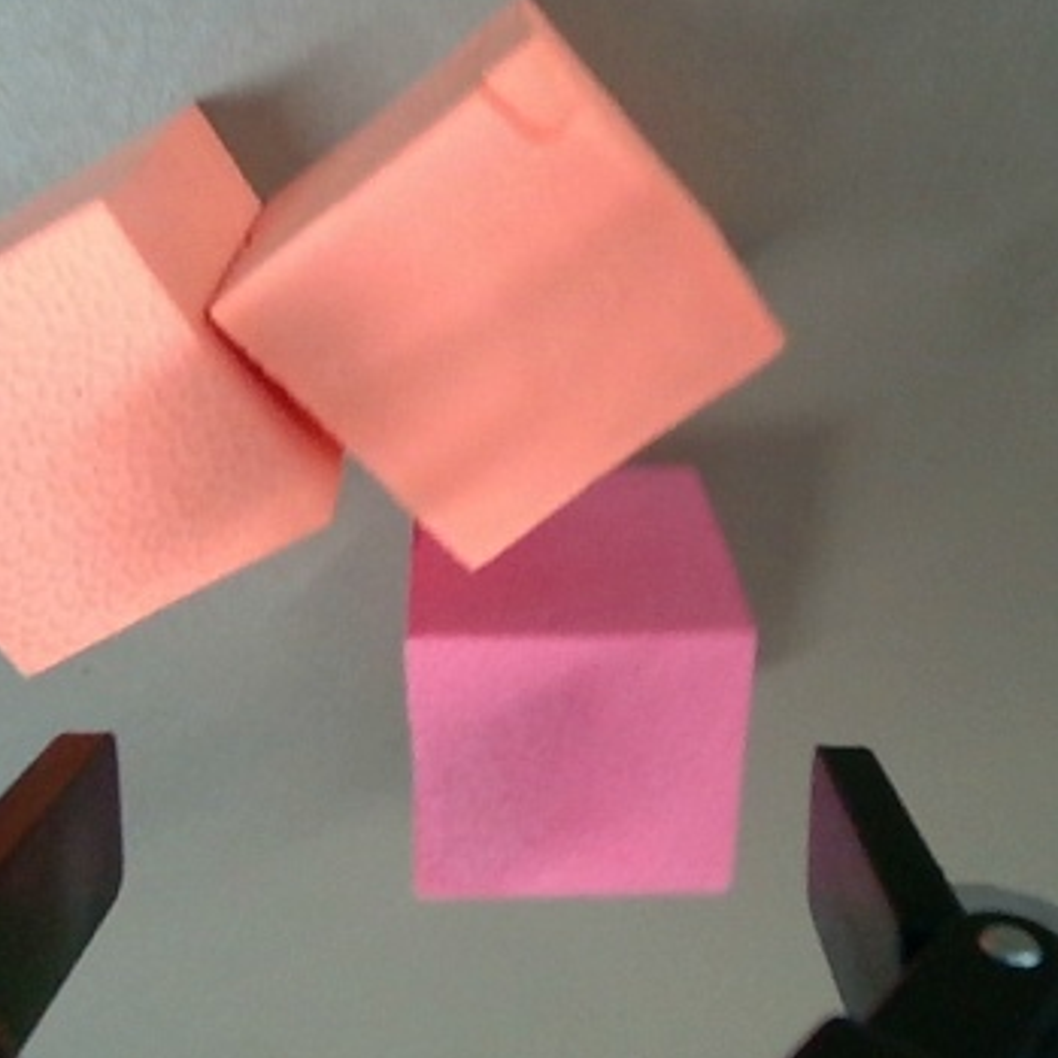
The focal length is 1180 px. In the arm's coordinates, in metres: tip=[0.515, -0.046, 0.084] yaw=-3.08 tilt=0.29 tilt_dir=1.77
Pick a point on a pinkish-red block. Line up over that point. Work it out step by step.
Pinkish-red block: pixel (580, 668)
Where the gripper would land: (469, 657)
Gap right in the picture ≈ 0.019 m
Gap up in the picture ≈ -0.003 m
Picture right, in the arm's axes = (cos(yaw), sin(yaw)) = (cos(-3.08), sin(-3.08)) = (-0.998, -0.062)
Picture up, in the arm's axes = (-sin(yaw), cos(yaw)) = (0.062, -0.998)
Move = gap right · picture right + gap up · picture up = 0.019 · (-0.998, -0.062) + (-0.003) · (0.062, -0.998) = (-0.019, 0.002) m
Target = tip + move = (0.515, -0.046) + (-0.019, 0.002) = (0.496, -0.044) m
Length of the move = √((-0.019)² + 0.002²) = 0.019 m
Lined up before the move (within 0.02 m)? 0.019 < 0.02, so yes
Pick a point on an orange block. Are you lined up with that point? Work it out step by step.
Orange block: pixel (486, 289)
Where the gripper would land: (469, 657)
Gap right in the picture ≈ 0.005 m
Gap up in the picture ≈ 0.066 m
Picture right, in the arm's axes = (cos(yaw), sin(yaw)) = (cos(-3.08), sin(-3.08)) = (-0.998, -0.062)
Picture up, in the arm's axes = (-sin(yaw), cos(yaw)) = (0.062, -0.998)
Move = gap right · picture right + gap up · picture up = 0.005 · (-0.998, -0.062) + 0.066 · (0.062, -0.998) = (-0.001, -0.066) m
Target = tip + move = (0.515, -0.046) + (-0.001, -0.066) = (0.514, -0.112) m
Length of the move = √((-0.001)² + (-0.066)²) = 0.066 m
Lined up (within 0.02 m)? 0.066 ≥ 0.02, so no
